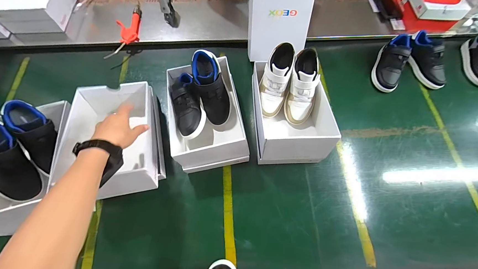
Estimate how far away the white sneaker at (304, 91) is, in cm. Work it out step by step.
Edge pixels: (312, 48), (294, 124)
Physical size across the line of sight: about 22.1 cm
Apparent size = sqrt((312 - 294)^2 + (124 - 48)^2) = 78 px
Focal length: about 210 px
Depth = focal length * physical size / apparent size = 210 * 22.1 / 78 = 59.5 cm
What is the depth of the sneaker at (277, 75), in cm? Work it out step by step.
Edge pixels: (286, 42), (265, 117)
Physical size across the line of sight: about 22.1 cm
Apparent size = sqrt((286 - 265)^2 + (117 - 42)^2) = 78 px
Depth = focal length * physical size / apparent size = 210 * 22.1 / 78 = 59.5 cm
